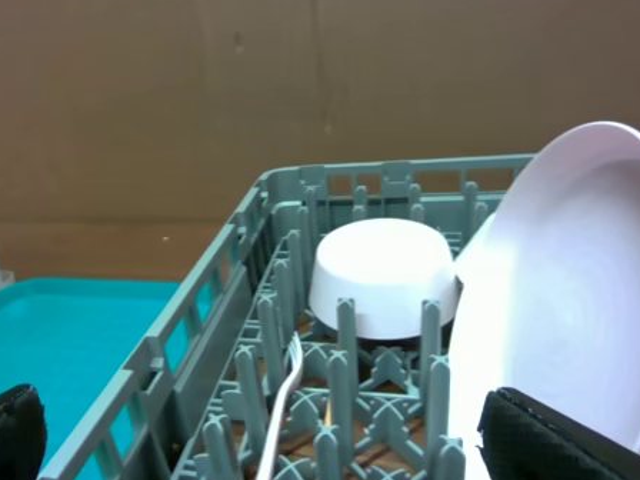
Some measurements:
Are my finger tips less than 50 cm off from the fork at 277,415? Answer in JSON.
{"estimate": true}
